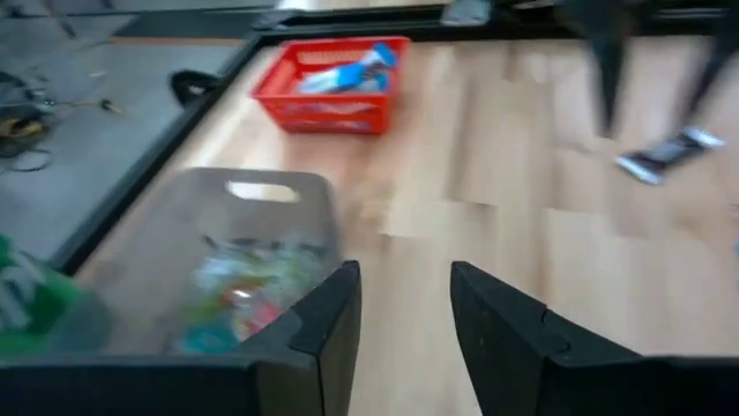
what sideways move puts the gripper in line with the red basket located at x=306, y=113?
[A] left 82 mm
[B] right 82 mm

[A] left 82 mm

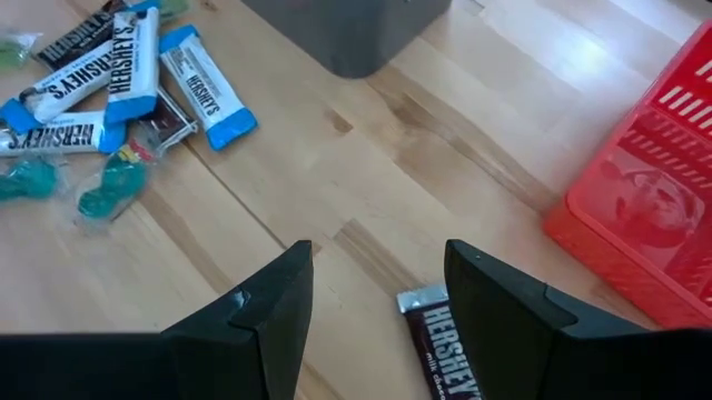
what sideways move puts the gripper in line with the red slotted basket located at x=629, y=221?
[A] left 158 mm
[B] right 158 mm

[B] right 158 mm

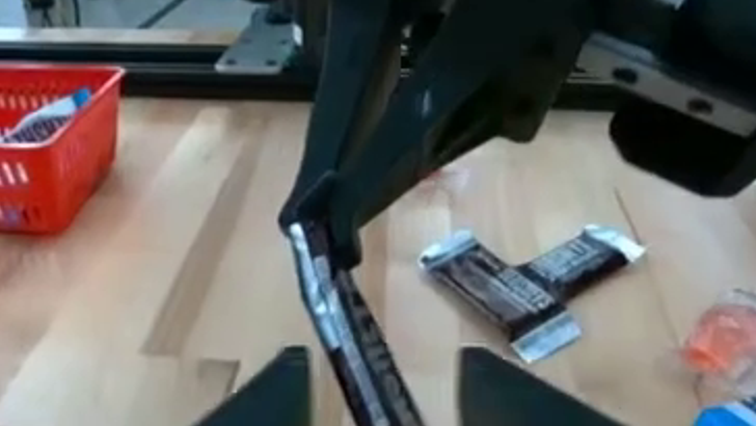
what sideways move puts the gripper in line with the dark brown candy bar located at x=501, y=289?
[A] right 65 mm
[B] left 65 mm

[A] right 65 mm

